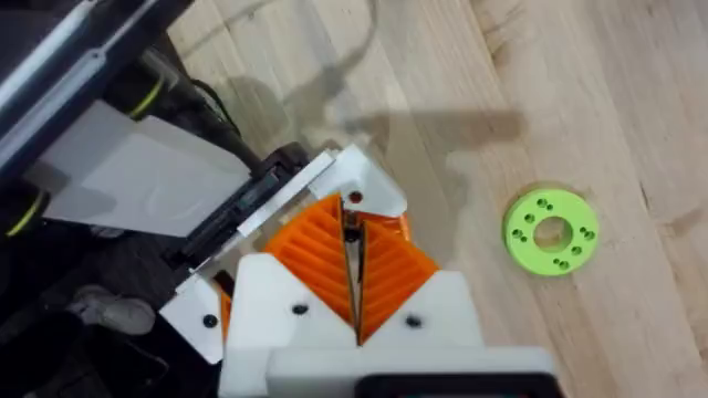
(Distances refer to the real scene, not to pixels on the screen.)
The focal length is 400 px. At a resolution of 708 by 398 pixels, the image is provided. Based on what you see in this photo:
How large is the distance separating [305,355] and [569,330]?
42.8cm

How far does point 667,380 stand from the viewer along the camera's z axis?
439 mm

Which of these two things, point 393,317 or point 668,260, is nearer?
point 393,317

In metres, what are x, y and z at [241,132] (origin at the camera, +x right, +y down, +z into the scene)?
(-0.123, -0.065, 0.426)

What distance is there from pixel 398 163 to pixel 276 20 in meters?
0.188

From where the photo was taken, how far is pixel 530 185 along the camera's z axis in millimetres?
412

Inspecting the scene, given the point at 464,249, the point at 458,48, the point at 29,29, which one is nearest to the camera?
the point at 29,29

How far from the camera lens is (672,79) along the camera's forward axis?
1.254ft

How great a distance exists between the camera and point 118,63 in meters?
0.119

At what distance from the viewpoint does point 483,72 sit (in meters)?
0.395

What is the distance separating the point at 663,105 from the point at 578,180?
103 mm

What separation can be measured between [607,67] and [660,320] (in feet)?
0.886

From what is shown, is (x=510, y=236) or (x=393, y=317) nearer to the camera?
(x=393, y=317)

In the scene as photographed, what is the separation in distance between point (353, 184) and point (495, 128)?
0.727 ft

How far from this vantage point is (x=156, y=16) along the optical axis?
0.382 ft

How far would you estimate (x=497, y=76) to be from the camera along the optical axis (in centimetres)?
39.4

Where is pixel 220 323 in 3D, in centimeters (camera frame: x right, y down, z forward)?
(-9.2, 8.7, 27.0)

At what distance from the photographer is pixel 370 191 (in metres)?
0.243

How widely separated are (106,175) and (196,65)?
0.294 meters

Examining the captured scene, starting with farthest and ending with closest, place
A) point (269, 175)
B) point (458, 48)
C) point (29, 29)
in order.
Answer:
point (458, 48)
point (269, 175)
point (29, 29)

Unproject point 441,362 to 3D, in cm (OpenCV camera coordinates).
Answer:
(2.1, 4.2, 10.1)

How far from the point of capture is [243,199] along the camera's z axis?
0.754ft
